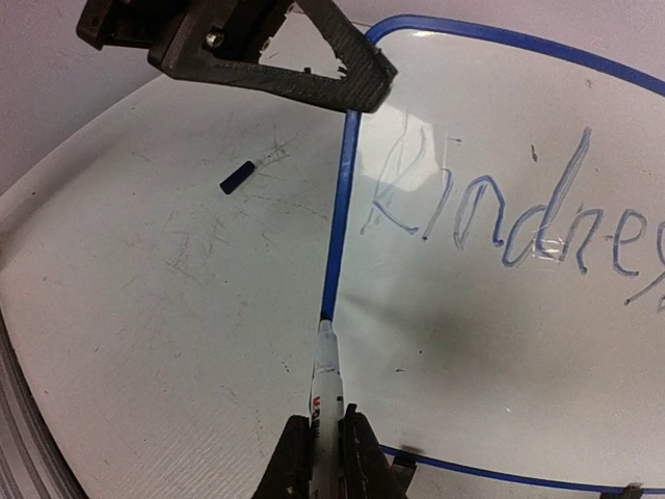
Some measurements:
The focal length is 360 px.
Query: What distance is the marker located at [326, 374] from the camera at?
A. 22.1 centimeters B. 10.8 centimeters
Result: B
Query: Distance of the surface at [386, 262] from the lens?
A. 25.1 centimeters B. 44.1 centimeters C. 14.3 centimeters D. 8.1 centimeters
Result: C
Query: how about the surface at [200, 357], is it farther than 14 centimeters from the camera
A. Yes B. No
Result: A
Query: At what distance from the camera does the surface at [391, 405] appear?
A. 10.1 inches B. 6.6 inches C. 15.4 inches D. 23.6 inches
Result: B
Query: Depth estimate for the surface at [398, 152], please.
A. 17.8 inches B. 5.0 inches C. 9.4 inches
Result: B
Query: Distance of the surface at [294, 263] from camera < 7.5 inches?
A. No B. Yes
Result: A
